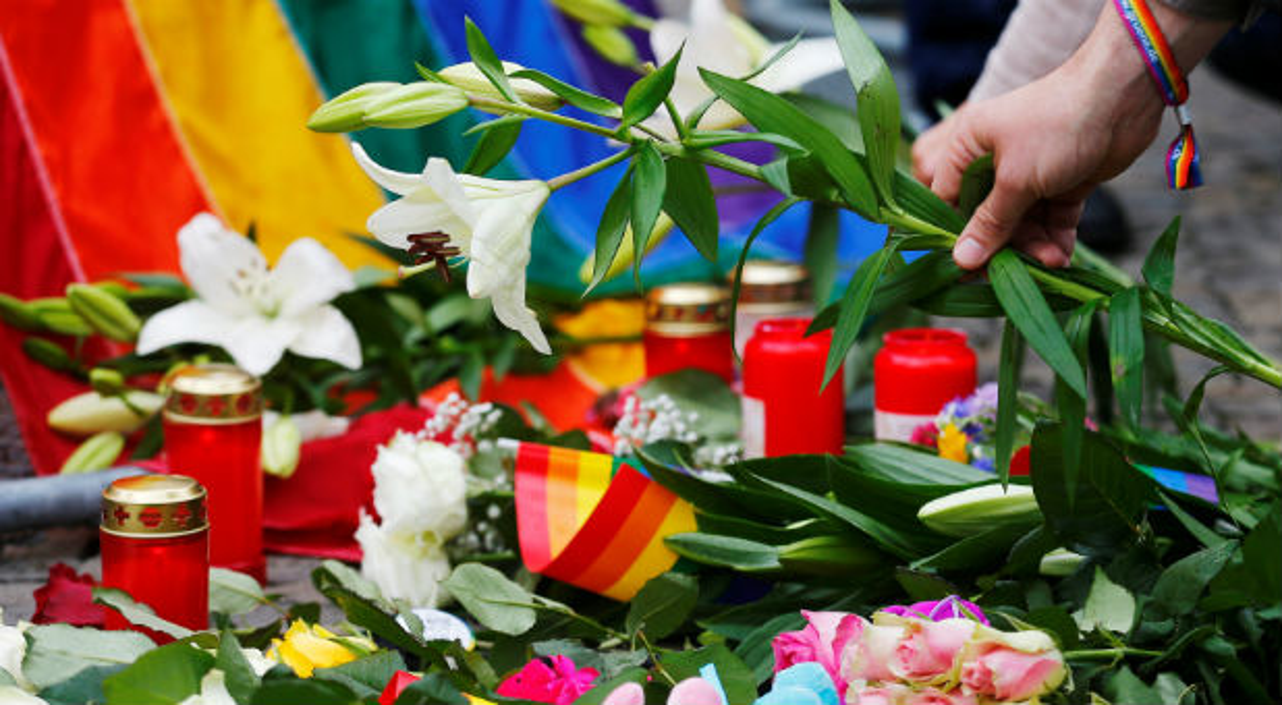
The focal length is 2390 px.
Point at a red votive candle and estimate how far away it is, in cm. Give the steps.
Pixel: (223, 457)
Edge pixels: (202, 365), (260, 581)
Apparent size = √((260 - 202)² + (581 - 365)²) = 224 px
True size ≈ 14.7 cm
Depth = focal length · true size / apparent size = 2390 · 14.7 / 224 = 156.8 cm
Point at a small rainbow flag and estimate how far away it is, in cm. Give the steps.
Pixel: (594, 519)
Edge pixels: (517, 482), (675, 558)
Apparent size = √((675 - 517)² + (558 - 482)²) = 175 px
True size ≈ 10.7 cm
Depth = focal length · true size / apparent size = 2390 · 10.7 / 175 = 146.1 cm
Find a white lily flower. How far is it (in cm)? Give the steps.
Pixel: (256, 301)
Edge pixels: (150, 318), (351, 324)
Apparent size = √((351 - 150)² + (324 - 318)²) = 201 px
True size ≈ 14.6 cm
Depth = focal length · true size / apparent size = 2390 · 14.6 / 201 = 173.6 cm
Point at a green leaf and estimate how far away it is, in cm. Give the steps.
Pixel: (799, 133)
Edge pixels: (700, 69), (876, 200)
Apparent size = √((876 - 700)² + (200 - 69)²) = 219 px
True size ≈ 11.8 cm
Depth = focal length · true size / apparent size = 2390 · 11.8 / 219 = 128.8 cm
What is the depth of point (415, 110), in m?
1.208
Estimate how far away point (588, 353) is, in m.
2.068
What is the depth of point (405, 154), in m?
2.205
